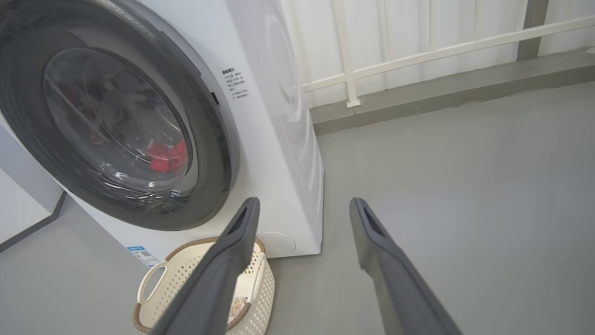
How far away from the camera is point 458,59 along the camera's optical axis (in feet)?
3.724

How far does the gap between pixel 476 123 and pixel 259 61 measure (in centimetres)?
93.8

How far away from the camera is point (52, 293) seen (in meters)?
0.852

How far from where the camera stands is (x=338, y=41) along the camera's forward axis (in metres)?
1.121

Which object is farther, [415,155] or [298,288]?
[415,155]

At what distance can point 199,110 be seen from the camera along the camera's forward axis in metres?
0.334

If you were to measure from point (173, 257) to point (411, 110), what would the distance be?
1.157m

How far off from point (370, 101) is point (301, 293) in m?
1.068

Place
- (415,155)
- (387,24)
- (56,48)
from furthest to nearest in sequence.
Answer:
(387,24) > (415,155) > (56,48)

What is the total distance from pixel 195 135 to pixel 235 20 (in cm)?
17.9

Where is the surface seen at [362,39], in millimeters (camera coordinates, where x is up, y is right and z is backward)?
(732, 325, -1115)

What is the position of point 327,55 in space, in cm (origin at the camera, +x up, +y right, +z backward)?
(67.7, 15.7, -116.7)

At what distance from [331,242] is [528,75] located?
114.3 cm

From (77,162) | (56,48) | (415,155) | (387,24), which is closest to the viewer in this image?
(56,48)

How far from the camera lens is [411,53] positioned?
3.716ft

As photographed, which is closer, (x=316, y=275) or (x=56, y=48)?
(x=56, y=48)

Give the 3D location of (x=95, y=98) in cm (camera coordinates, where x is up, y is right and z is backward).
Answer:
(18.1, -41.2, -45.2)

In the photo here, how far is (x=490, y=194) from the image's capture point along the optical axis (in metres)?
0.610

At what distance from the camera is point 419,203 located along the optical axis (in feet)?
2.191

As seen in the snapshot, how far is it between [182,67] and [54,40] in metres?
0.226

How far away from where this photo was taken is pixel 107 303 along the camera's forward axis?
72.1 cm

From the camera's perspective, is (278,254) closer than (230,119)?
No

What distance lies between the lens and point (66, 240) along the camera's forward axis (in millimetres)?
1179
